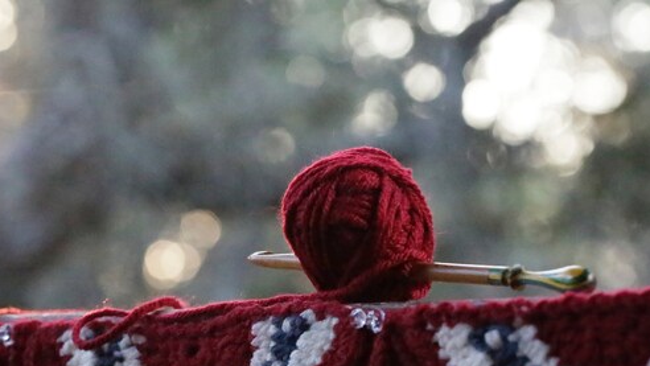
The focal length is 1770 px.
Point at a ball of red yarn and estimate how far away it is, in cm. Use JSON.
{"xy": [360, 226], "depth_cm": 78.1}
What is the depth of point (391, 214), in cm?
78.8
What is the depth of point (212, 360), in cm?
78.1
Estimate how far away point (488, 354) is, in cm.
71.6
